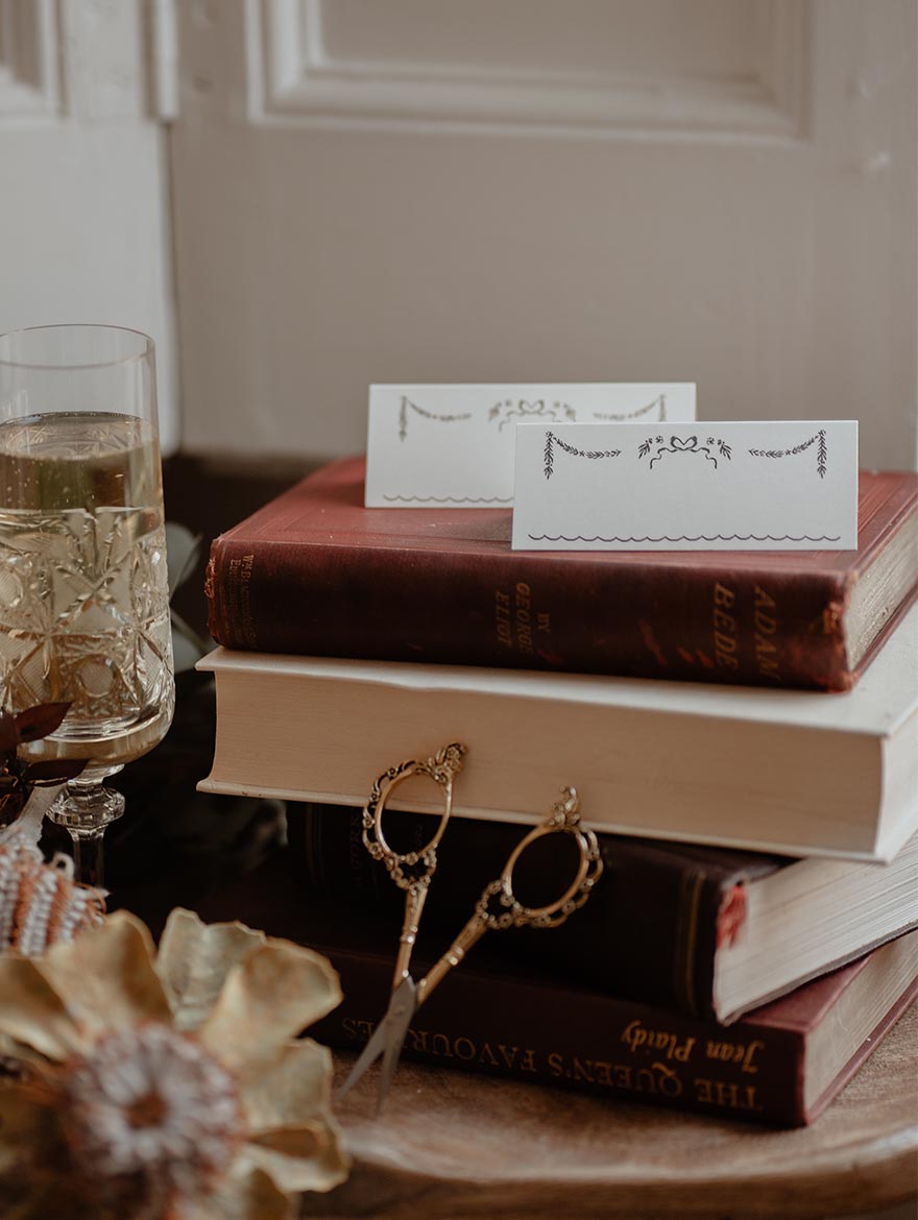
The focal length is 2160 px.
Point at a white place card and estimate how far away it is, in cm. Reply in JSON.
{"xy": [686, 486], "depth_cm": 58.9}
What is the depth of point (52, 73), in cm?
75.3
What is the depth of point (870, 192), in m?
0.731
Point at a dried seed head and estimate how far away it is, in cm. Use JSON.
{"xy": [150, 1114], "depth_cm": 45.6}
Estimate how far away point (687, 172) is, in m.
0.753
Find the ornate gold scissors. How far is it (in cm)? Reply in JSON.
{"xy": [485, 908], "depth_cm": 56.2}
